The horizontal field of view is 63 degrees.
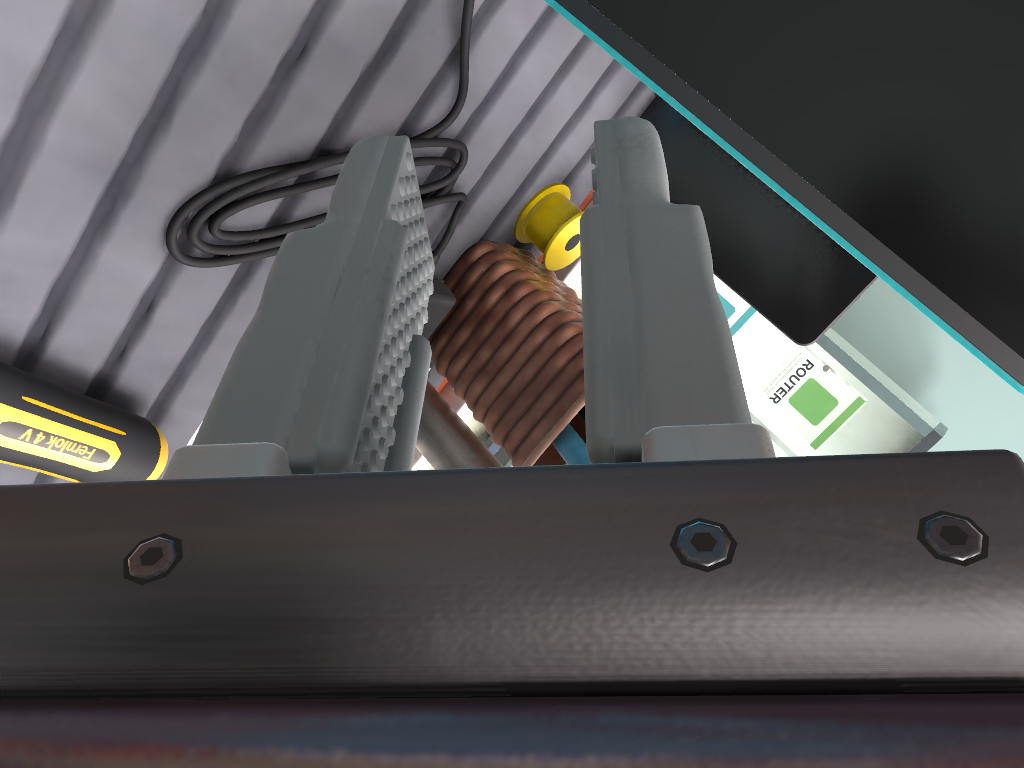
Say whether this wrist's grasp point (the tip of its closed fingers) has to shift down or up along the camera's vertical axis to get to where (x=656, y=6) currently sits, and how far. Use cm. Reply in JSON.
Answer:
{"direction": "up", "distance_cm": 8.7}

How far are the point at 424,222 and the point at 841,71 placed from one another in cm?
16.8

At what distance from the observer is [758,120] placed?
0.26 meters

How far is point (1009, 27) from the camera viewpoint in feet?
0.78

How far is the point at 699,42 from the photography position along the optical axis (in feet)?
0.86

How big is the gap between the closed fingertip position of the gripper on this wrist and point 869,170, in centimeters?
15.4

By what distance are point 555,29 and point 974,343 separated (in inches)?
8.98

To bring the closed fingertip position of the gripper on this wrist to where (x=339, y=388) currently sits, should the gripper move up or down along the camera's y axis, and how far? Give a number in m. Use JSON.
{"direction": "down", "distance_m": 0.034}

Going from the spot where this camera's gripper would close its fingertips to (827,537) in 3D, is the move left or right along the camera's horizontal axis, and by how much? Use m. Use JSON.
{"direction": "right", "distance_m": 0.024}

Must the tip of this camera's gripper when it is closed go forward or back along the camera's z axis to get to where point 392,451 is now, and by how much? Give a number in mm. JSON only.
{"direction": "back", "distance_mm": 32}

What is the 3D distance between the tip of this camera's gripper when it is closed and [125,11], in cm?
16.3

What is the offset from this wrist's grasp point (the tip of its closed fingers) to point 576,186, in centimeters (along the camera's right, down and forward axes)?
(3.9, -8.4, 34.3)

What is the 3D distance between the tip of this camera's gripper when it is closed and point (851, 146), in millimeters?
152

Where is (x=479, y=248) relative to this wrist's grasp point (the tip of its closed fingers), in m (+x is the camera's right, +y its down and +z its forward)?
(-0.017, -0.041, 0.308)

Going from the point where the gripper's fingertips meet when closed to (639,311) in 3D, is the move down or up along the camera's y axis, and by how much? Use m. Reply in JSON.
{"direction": "down", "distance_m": 0.025}

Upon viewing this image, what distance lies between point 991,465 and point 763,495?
1.8 centimetres

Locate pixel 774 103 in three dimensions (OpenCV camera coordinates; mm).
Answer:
(82, -87, 259)

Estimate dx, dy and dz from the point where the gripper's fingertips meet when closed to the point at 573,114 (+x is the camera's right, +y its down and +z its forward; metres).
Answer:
(0.033, -0.110, 0.292)

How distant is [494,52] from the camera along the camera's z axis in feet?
1.18

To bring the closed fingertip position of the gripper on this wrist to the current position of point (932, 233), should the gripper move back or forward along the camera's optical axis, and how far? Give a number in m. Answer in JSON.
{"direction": "forward", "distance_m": 0.101}
